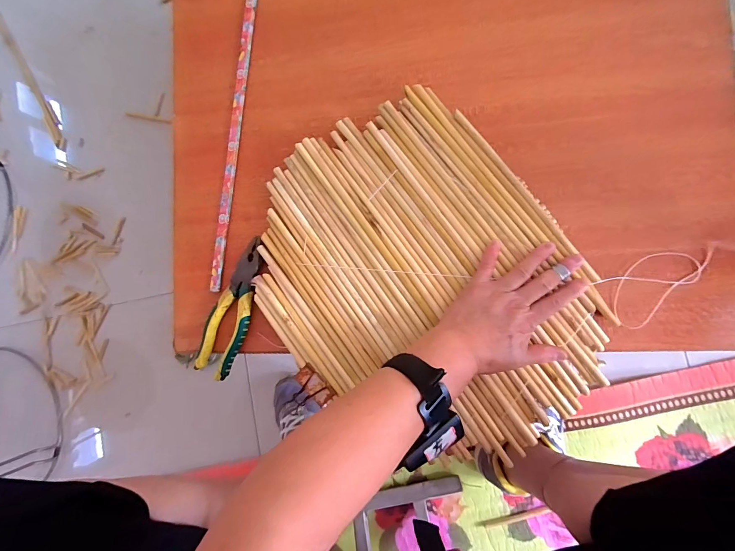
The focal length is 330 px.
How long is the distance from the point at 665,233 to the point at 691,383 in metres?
0.36

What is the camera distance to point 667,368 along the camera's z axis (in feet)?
1.87

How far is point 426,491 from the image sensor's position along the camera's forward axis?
0.59m

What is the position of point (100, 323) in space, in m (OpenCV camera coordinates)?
(-0.602, 0.108, 0.749)

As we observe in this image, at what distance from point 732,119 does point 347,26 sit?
1.526ft

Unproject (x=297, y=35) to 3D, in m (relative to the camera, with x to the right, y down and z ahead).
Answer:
(-0.095, -0.325, 0.448)

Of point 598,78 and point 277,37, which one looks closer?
point 598,78

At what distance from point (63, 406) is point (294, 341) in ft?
2.41

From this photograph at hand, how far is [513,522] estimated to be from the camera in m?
0.59

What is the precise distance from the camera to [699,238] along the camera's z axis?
0.37 metres

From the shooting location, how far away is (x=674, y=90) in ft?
1.25

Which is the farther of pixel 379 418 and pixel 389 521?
pixel 389 521

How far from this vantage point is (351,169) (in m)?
0.41

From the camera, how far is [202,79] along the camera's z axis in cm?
45.7

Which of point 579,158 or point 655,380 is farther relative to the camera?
point 655,380

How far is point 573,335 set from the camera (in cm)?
37.0

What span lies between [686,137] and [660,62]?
0.09m

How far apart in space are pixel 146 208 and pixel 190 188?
15.80 inches

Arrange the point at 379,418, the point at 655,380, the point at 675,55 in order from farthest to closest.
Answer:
the point at 655,380, the point at 675,55, the point at 379,418

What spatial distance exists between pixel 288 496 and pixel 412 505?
50.3cm

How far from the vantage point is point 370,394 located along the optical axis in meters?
0.27

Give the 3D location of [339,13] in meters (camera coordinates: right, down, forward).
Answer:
(-0.038, -0.350, 0.442)

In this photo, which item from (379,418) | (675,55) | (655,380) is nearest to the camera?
(379,418)
